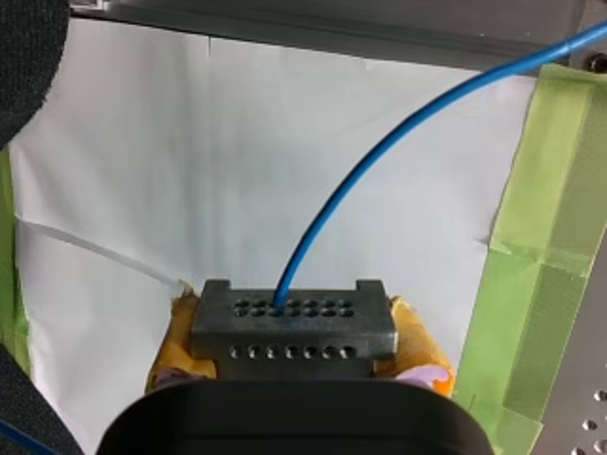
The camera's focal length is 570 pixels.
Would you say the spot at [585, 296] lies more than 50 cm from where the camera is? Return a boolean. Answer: False
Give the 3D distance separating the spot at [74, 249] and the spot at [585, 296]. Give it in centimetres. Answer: My estimate is 36.9 cm.
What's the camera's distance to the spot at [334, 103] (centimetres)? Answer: The camera is 32.9 cm from the spot at [334, 103].
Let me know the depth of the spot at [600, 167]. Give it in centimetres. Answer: That's 28.2 cm.
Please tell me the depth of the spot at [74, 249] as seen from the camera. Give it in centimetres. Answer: The depth is 46.1 cm.
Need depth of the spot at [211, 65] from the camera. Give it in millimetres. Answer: That's 356 mm.
